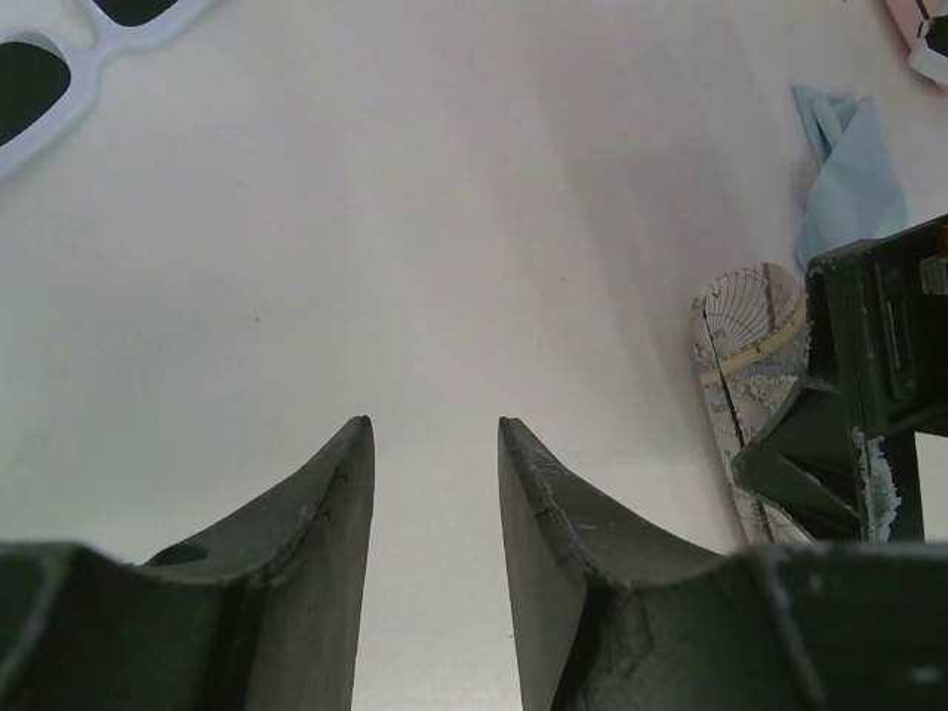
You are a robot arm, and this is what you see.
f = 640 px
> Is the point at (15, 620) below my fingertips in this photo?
yes
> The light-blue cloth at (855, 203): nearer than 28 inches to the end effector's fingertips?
yes
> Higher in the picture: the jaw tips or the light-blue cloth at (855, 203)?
the light-blue cloth at (855, 203)
